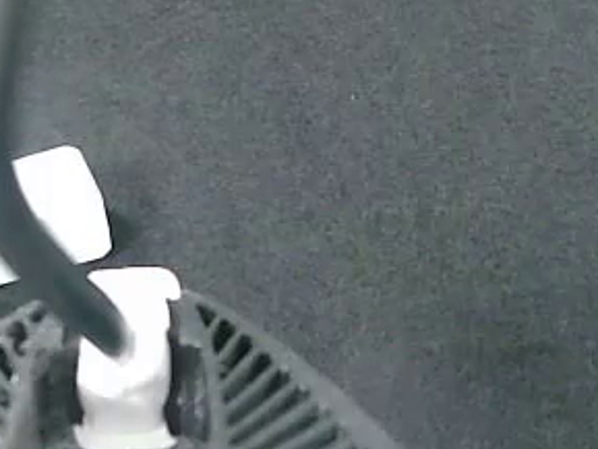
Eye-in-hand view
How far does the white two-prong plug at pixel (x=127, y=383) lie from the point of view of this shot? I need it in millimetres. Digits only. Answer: 114
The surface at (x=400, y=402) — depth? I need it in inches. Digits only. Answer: 9.0
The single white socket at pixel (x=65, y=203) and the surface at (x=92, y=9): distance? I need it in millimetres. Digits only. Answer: 69
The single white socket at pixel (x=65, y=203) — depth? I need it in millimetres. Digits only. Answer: 237
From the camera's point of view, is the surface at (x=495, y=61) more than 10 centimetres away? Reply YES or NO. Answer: YES.
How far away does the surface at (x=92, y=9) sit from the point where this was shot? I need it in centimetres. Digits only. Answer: 27.2
